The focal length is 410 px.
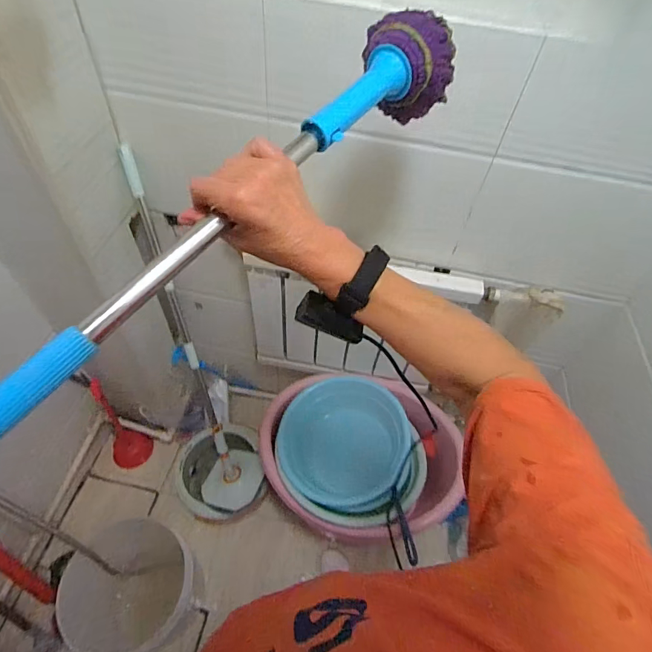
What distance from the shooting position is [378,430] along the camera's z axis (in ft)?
3.842

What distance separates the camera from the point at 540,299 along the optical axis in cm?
98.9

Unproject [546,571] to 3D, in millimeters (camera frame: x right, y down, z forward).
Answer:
(124, 138, 232)

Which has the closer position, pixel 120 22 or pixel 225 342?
pixel 120 22

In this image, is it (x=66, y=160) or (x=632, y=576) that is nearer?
(x=632, y=576)

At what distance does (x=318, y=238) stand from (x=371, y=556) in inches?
48.21

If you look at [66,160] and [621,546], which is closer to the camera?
[621,546]

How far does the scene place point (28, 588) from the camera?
1177mm

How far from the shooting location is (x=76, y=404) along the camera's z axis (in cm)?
139.9

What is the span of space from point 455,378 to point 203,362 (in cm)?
132.0

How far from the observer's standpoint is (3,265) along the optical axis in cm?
95.5

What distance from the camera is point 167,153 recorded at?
94.4 centimetres

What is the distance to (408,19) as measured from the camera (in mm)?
457

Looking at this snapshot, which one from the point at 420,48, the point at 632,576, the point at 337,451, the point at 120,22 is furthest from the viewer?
the point at 337,451

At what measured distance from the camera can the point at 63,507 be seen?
53.52 inches

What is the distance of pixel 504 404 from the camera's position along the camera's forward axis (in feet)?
1.106

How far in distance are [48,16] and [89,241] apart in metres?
0.390

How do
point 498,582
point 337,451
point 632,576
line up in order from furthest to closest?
1. point 337,451
2. point 498,582
3. point 632,576

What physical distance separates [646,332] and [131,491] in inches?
65.00

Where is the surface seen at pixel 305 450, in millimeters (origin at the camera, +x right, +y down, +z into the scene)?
(-58, 359, 1183)

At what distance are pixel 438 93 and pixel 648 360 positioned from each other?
78.5cm

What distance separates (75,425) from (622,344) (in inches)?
63.72

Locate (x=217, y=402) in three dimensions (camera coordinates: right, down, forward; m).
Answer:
(-0.412, 0.291, 1.564)
